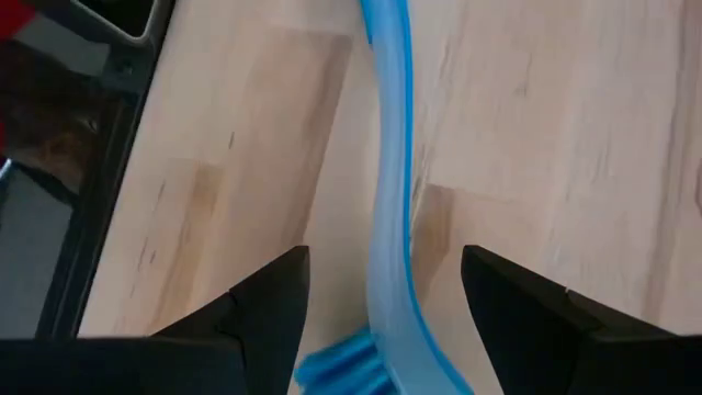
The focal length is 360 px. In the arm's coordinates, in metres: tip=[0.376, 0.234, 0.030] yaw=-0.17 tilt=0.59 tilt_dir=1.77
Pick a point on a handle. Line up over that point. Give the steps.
Handle: pixel (389, 221)
Where the gripper would land: (399, 258)
Gap right in the picture ≈ -0.003 m
Gap up in the picture ≈ 0.013 m
Picture right, in the arm's axes = (cos(yaw), sin(yaw)) = (cos(-0.17), sin(-0.17)) = (0.986, -0.169)
Picture up, in the arm's axes = (-sin(yaw), cos(yaw)) = (0.169, 0.986)
Move = gap right × picture right + gap up × picture up = -0.003 × (0.986, -0.169) + 0.013 × (0.169, 0.986) = (-0.001, 0.013) m
New position = tip + move = (0.376, 0.234) + (-0.001, 0.013) = (0.375, 0.247) m
Length of the move = √((-0.001)² + 0.013²) = 0.013 m
Lined up to begin with (within 0.02 m)? 0.013 < 0.02, so yes
